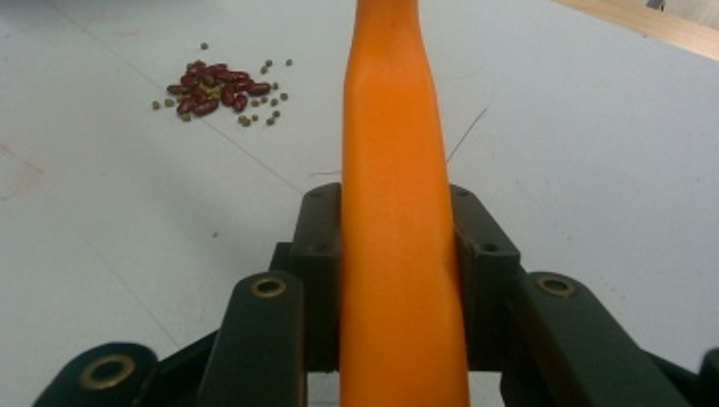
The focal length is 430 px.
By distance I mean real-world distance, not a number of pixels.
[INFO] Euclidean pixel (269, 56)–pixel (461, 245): 0.26 m
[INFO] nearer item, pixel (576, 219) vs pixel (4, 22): Pixel (576, 219)
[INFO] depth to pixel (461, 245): 0.08 m
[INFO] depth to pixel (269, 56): 0.30 m
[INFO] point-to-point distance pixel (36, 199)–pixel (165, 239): 0.08 m
